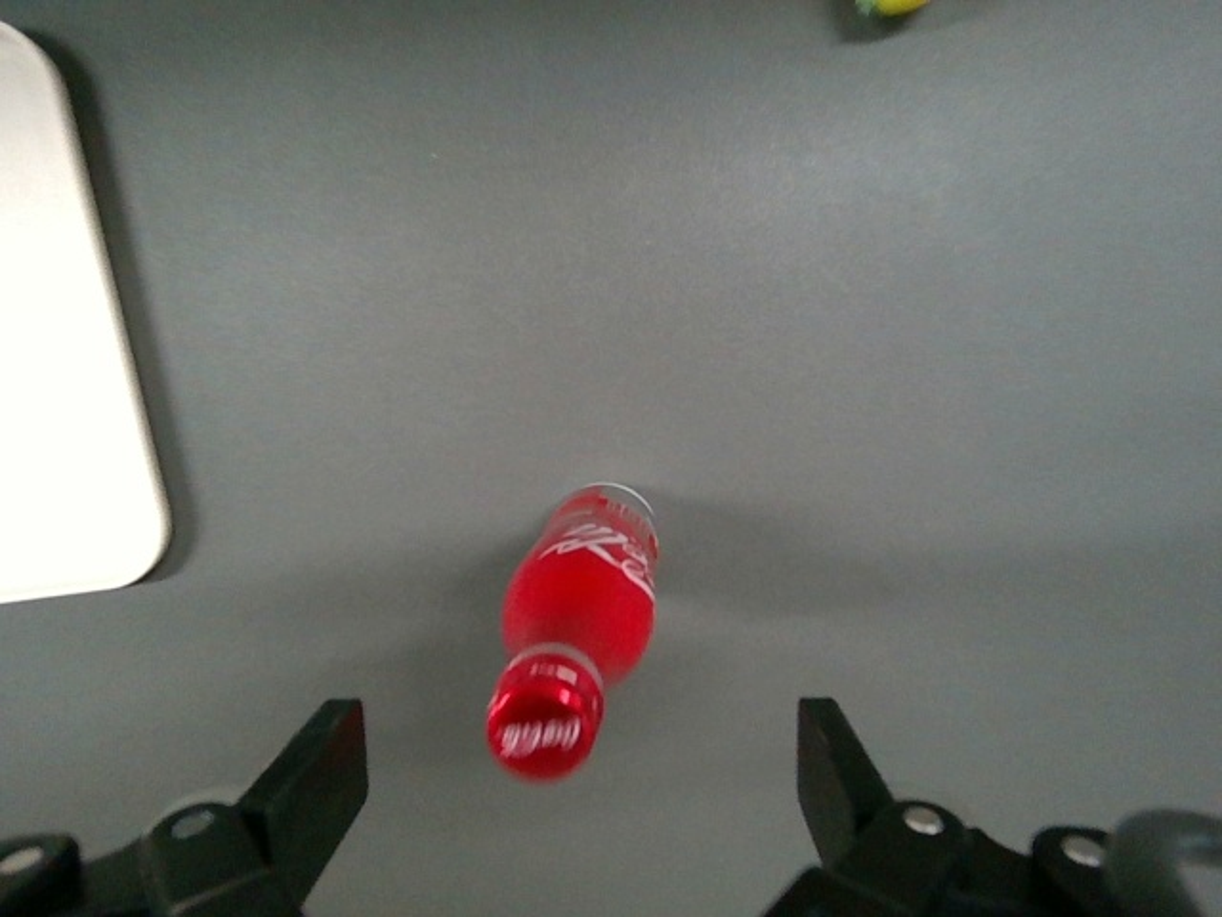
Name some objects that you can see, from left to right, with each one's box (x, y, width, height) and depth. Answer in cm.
- white rectangular board: [0, 23, 170, 579]; 35.0 cm
- red bottle: [487, 483, 172, 296]; 20.1 cm

